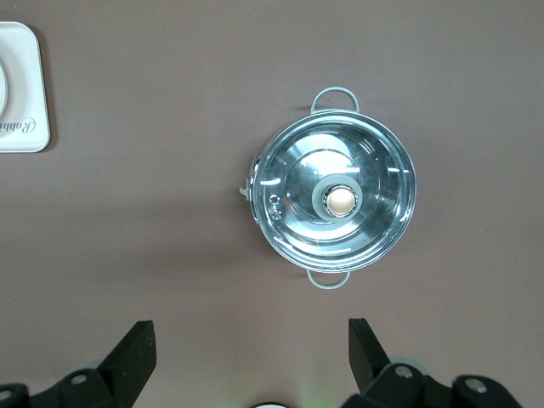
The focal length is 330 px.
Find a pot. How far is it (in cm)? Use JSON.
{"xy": [329, 190], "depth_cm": 43.9}
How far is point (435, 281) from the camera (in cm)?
64.9
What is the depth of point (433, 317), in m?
0.663
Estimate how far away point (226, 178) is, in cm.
61.6
